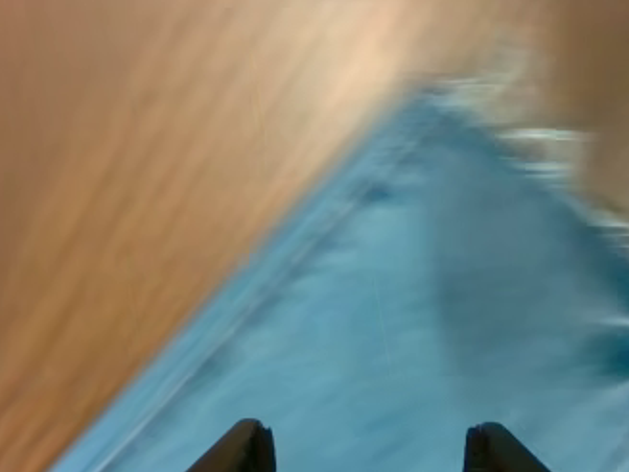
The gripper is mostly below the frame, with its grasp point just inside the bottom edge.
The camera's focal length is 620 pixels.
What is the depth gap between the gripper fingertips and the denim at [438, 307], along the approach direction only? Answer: 9.2 cm
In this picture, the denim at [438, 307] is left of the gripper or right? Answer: right
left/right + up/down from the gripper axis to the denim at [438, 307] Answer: right: 2.1 cm, down: 3.0 cm
